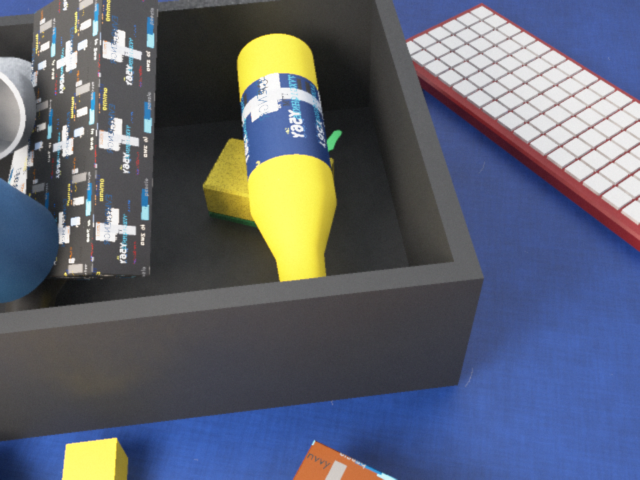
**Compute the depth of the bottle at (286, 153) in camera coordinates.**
about 49.0 centimeters

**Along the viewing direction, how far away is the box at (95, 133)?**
about 43.1 centimeters

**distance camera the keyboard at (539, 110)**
about 63.6 centimeters

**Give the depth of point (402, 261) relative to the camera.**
about 55.0 centimeters

